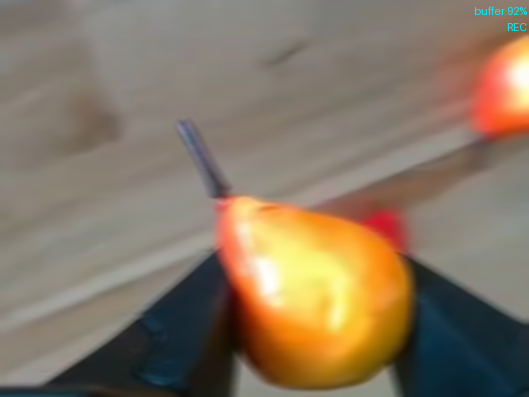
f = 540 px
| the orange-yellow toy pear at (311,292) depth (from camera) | 7.9 centimeters |
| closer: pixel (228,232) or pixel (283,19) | Pixel (228,232) |
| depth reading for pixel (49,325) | 16.5 centimeters |
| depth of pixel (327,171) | 17.3 centimeters |
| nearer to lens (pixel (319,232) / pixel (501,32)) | Pixel (319,232) |
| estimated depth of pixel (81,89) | 14.0 centimeters |
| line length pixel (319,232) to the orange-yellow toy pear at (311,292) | 0.9 centimeters |
